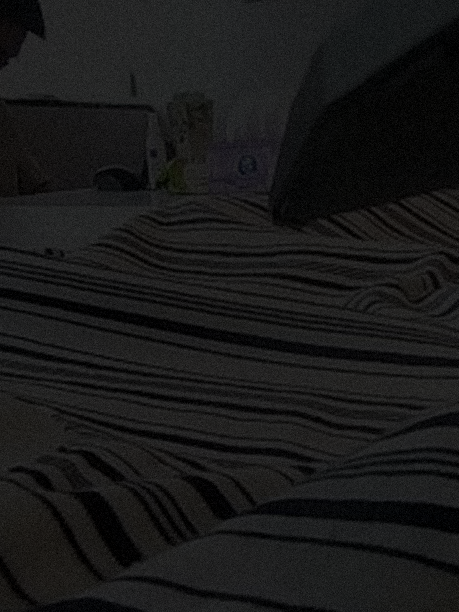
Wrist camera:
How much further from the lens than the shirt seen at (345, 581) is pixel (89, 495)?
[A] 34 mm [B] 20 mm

[B]

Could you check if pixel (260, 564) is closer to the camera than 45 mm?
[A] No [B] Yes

[A]

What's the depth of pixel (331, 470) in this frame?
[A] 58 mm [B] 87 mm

[B]

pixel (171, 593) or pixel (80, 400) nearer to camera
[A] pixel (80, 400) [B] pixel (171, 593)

[B]

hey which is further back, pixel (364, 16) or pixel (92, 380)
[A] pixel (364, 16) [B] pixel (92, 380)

[B]

